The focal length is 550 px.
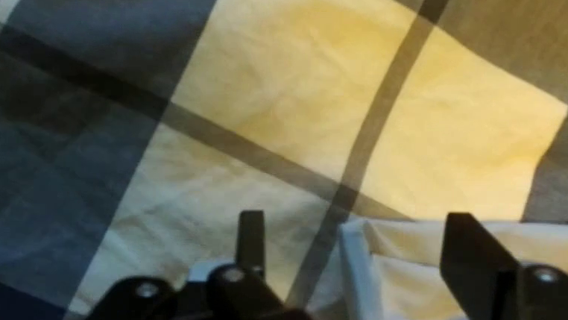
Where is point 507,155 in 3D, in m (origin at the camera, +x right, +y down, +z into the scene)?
(0.096, -0.002, 0.243)

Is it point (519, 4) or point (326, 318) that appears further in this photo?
point (519, 4)

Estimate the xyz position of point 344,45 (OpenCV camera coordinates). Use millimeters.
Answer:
(23, -44, 219)

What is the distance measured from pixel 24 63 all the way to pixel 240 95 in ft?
0.252

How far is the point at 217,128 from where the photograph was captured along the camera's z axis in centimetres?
20.4

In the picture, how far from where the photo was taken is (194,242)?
0.201 metres

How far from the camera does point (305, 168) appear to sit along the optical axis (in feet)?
0.705

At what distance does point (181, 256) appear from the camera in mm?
199

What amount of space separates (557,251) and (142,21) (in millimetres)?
196

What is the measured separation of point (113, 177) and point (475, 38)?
15.8 cm

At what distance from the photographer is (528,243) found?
0.240 m

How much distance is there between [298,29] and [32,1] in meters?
0.096

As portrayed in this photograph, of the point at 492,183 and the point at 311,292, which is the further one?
the point at 492,183

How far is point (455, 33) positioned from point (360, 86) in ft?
0.157

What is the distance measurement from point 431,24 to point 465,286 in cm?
11.9

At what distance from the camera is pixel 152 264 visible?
197mm

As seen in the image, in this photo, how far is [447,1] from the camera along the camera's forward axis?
23.1 cm

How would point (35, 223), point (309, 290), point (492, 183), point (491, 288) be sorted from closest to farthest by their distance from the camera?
point (491, 288) < point (35, 223) < point (309, 290) < point (492, 183)

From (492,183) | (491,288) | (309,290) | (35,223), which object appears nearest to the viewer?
(491,288)

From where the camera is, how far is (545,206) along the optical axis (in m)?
0.248

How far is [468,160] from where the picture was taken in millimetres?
237

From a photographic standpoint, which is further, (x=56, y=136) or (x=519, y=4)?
(x=519, y=4)

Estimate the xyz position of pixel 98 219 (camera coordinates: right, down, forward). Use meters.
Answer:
(-0.067, 0.021, 0.193)
